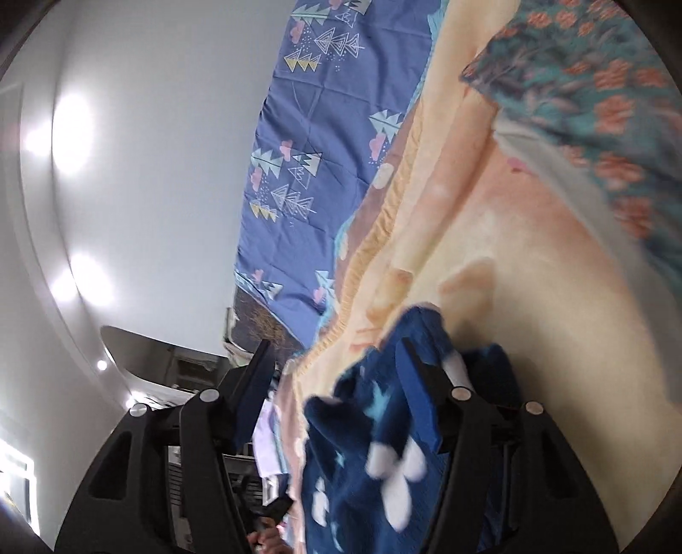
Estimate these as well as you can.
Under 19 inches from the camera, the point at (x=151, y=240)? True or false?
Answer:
False
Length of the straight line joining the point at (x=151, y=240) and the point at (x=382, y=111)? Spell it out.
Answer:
Fifty-two inches
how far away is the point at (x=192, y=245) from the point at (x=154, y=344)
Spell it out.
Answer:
One hundred twenty-two inches
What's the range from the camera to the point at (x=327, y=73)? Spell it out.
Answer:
Twenty-five inches
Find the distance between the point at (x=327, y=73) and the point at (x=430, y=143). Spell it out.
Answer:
Twenty-three inches
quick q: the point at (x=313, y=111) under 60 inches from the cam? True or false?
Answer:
True
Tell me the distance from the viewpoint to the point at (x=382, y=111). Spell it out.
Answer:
Twenty-five inches
